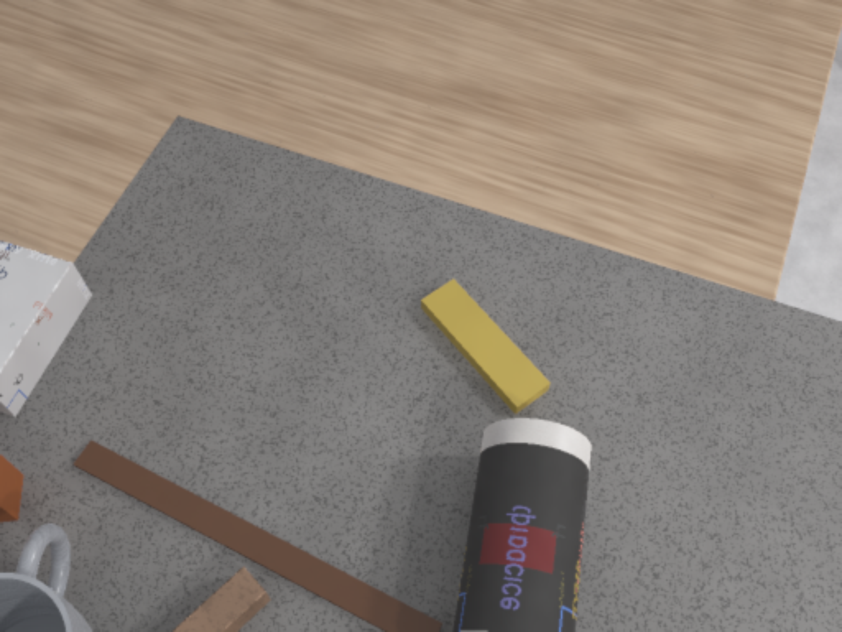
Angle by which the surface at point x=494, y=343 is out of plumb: 90°
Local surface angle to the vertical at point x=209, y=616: 90°
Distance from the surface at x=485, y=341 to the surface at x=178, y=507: 0.22 m
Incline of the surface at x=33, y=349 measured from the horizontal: 90°
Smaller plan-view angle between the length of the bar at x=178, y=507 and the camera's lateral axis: 27°
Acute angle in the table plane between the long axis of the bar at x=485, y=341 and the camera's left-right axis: 52°
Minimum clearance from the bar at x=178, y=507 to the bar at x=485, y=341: 0.14 m
